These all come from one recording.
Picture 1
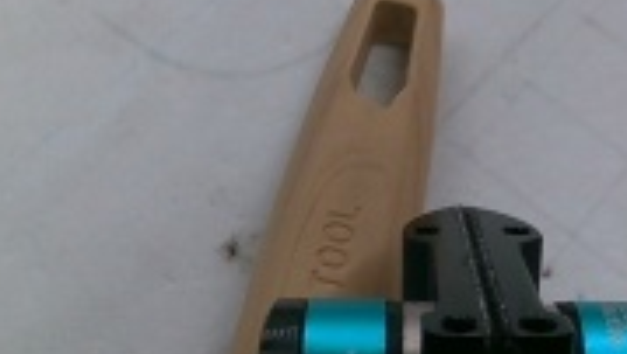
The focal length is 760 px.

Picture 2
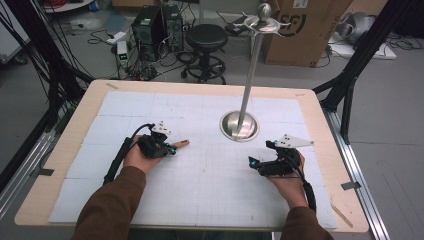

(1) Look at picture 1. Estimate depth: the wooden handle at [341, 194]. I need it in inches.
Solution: 4.4
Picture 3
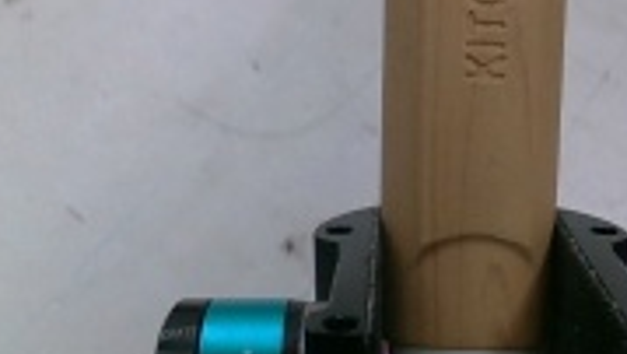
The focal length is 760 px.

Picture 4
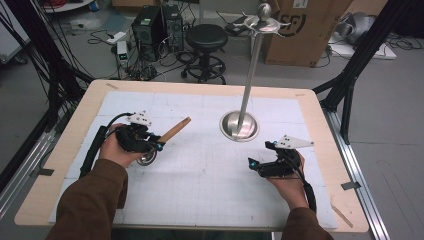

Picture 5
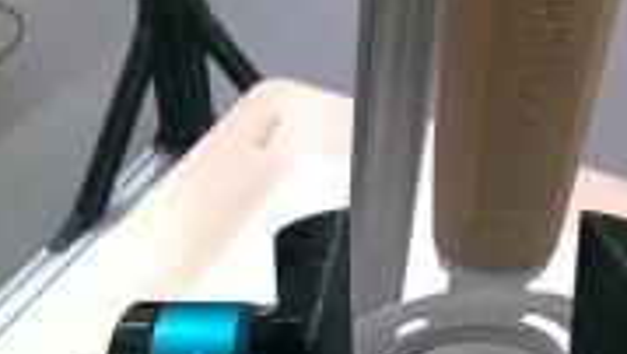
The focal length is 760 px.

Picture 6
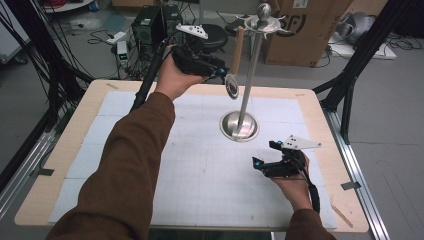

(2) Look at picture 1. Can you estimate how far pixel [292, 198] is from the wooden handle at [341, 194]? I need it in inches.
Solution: 0.3
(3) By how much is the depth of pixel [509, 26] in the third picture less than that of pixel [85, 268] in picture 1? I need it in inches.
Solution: 1.3
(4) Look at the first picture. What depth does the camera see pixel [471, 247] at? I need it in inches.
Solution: 3.5
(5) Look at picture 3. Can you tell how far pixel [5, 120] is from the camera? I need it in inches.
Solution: 8.6
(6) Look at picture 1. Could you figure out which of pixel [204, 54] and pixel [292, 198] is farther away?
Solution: pixel [204, 54]
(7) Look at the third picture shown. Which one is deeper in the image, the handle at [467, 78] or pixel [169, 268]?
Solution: pixel [169, 268]
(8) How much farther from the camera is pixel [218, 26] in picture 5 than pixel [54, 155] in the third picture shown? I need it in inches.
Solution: 46.0
